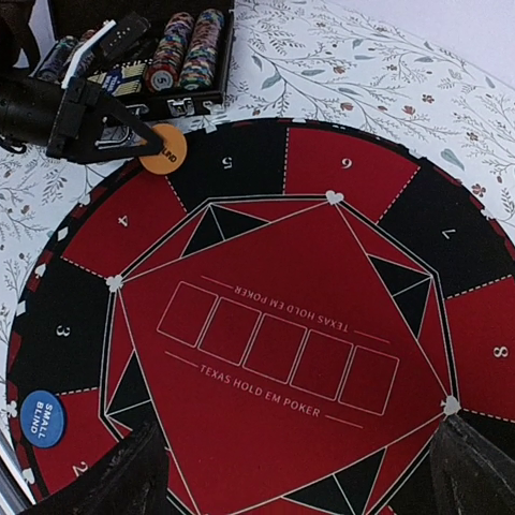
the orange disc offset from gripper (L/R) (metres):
0.12 left
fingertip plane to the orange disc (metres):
0.27
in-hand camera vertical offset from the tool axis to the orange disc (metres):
0.03 up
